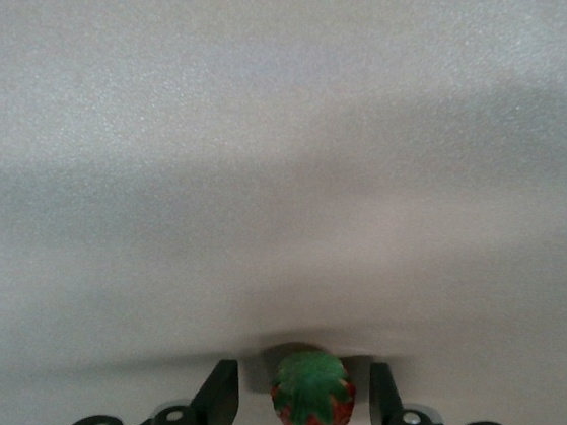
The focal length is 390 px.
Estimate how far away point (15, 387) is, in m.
0.165
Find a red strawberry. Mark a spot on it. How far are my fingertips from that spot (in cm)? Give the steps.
Where the fingertips would meet: at (303, 396), depth ≈ 16.4 cm
Red strawberry: at (314, 391), depth ≈ 13.5 cm
Ahead = object depth - fingertip depth = 13.5 - 16.4 = -2.9 cm
Right of the fingertips ≈ 0.6 cm
Down from the fingertips ≈ -1.3 cm
Distance = √(ahead² + right² + down²) = √((-2.9)² + 0.6² + (-1.3)²) = 3.2 cm
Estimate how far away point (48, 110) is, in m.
0.132
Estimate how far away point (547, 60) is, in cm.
12.3
